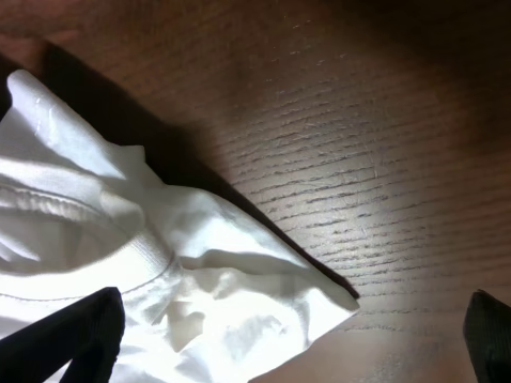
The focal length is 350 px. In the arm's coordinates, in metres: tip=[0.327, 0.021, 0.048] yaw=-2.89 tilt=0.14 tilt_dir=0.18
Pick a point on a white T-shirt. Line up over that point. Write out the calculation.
White T-shirt: pixel (75, 225)
Where the gripper would land: (314, 214)
Error right in the image ≈ -0.097 m
Error up in the image ≈ -0.001 m
Image right, in the arm's axes = (cos(yaw), sin(yaw)) = (cos(-2.89), sin(-2.89)) = (-0.969, -0.249)
Image up, in the arm's axes = (-sin(yaw), cos(yaw)) = (0.249, -0.969)
Move = error right × image right + error up × image up = -0.097 × (-0.969, -0.249) + (-0.001) × (0.249, -0.969) = (0.094, 0.025) m
Target = tip + move = (0.327, 0.021) + (0.094, 0.025) = (0.421, 0.046) m
Length of the move = √(0.094² + 0.025²) = 0.097 m
Lined up before the move (within 0.02 m)? 0.097 ≥ 0.02, so no
